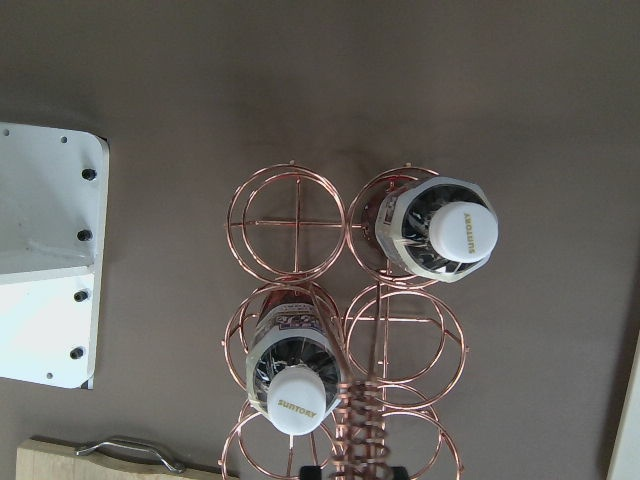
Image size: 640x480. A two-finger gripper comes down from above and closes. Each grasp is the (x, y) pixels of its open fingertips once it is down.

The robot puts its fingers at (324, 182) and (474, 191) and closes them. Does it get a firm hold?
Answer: No

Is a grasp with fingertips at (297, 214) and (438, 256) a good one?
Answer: No

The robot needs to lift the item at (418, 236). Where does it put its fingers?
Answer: [[377, 205], [523, 245]]

